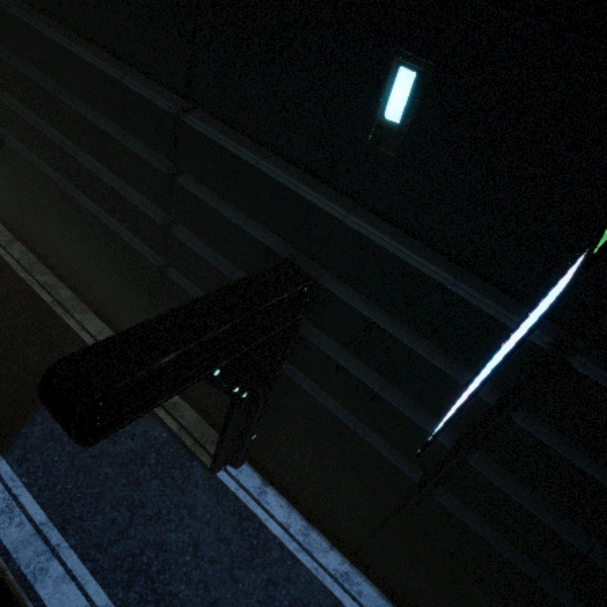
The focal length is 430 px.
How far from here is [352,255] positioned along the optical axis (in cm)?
563

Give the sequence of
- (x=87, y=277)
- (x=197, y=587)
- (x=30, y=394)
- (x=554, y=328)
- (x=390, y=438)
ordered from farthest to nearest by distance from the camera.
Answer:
1. (x=87, y=277)
2. (x=30, y=394)
3. (x=197, y=587)
4. (x=390, y=438)
5. (x=554, y=328)

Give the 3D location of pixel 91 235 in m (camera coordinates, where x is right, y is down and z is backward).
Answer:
(-4.70, -1.48, -9.41)

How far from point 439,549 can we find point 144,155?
8095 millimetres

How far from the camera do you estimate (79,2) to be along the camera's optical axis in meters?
7.36

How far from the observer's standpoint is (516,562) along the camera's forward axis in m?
5.74

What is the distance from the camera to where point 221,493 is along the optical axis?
8.25 metres

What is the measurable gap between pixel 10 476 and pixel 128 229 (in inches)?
201

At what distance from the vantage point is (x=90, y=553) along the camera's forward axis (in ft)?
22.0

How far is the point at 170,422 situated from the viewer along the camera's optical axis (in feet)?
30.0

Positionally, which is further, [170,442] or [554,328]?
[170,442]

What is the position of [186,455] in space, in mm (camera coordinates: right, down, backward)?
(-2468, 3203, -8642)

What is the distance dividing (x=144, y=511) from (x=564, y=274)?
24.6 ft

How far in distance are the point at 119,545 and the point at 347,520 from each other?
4121mm

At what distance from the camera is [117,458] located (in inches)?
320

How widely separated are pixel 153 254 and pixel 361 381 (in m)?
4.83

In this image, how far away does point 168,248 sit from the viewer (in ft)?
25.9

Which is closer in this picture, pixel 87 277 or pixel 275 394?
pixel 275 394

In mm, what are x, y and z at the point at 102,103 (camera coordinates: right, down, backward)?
(-3494, -3408, -7582)

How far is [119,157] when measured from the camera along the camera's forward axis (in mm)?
7818

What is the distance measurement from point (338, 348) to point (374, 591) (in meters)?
4.92

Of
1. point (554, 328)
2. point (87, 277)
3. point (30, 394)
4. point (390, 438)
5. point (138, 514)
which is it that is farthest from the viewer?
point (87, 277)

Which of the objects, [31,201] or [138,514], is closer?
[138,514]
